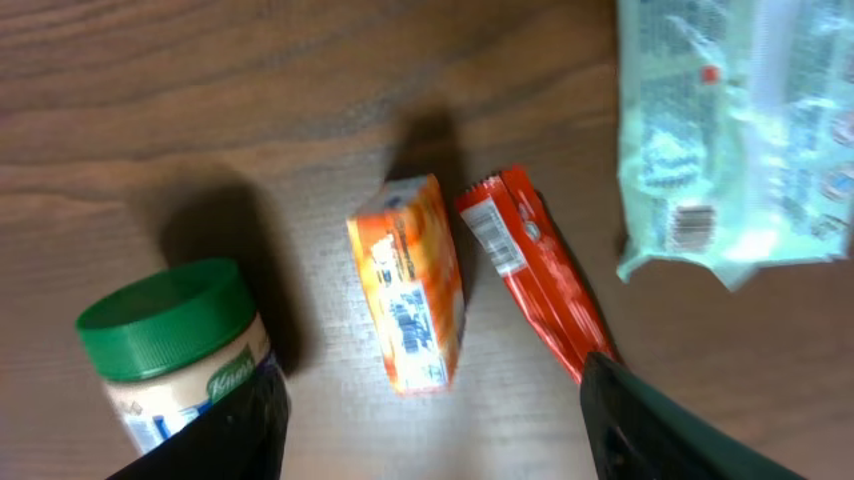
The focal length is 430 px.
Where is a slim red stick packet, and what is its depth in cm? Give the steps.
Pixel: (502, 211)
Opposite edges: (512, 292), (569, 259)
Apparent size = sqrt((569 - 512)^2 + (292 - 259)^2) = 66 px
Physical size ≈ 2.9 cm
Depth = focal length * physical size / apparent size = 430 * 2.9 / 66 = 18.9 cm
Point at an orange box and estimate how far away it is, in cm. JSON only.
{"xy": [398, 231], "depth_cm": 14.5}
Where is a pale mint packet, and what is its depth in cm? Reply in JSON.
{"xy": [737, 66], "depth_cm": 14.1}
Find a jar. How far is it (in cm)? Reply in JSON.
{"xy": [174, 335], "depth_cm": 16.5}
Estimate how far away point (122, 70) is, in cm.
19.0
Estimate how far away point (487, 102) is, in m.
0.18
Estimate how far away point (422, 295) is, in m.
0.15
